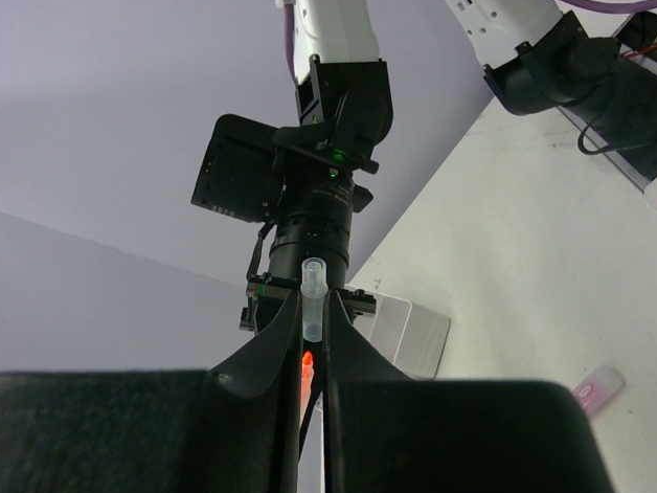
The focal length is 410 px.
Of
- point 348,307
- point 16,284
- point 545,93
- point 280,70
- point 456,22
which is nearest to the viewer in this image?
point 348,307

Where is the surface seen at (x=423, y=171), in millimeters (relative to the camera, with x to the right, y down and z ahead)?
(189, -150, 813)

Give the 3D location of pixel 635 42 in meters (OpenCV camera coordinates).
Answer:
(0.337, -0.224, 0.440)

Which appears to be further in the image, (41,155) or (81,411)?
(41,155)

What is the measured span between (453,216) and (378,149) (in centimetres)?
21.4

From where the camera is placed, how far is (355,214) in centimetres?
88.8

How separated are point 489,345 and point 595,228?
17.9cm

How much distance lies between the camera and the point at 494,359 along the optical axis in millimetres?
477

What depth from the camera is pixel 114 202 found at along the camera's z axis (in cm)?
88.1

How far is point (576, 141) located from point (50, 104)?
84.9 centimetres

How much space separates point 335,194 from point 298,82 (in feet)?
0.333

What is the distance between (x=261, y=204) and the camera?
298 millimetres

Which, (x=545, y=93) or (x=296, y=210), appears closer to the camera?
(x=296, y=210)

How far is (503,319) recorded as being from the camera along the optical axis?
0.485m

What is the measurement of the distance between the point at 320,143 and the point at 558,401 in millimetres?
276

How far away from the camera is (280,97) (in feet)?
2.380

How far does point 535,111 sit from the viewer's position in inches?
15.81

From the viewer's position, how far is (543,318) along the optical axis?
0.433m

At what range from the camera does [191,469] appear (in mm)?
35

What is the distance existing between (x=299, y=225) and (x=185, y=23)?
537mm

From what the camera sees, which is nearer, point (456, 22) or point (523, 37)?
point (523, 37)

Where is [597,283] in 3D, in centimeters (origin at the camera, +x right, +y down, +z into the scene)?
(26.2, 3.6, 38.9)

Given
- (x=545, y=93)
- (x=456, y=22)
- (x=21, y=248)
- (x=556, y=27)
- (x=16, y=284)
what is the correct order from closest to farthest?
(x=556, y=27) < (x=545, y=93) < (x=456, y=22) < (x=16, y=284) < (x=21, y=248)
